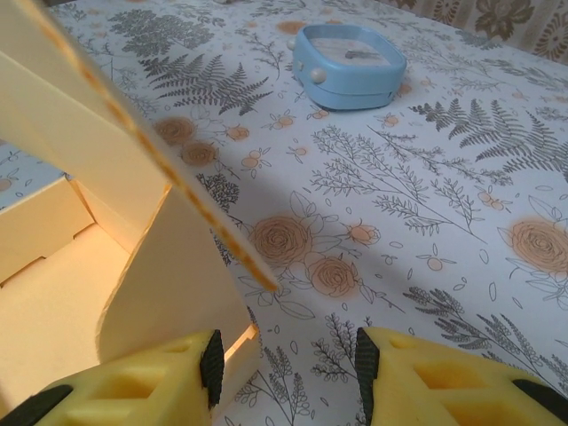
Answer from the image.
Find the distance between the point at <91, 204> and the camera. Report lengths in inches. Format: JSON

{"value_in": 8}

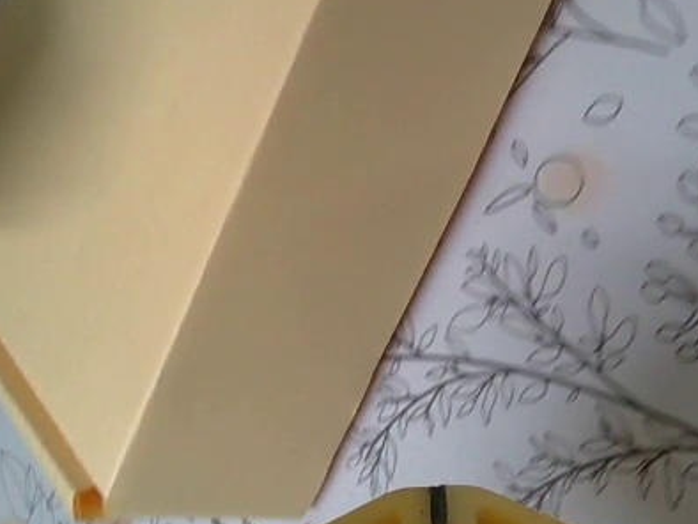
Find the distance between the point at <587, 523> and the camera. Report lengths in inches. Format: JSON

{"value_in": 4}

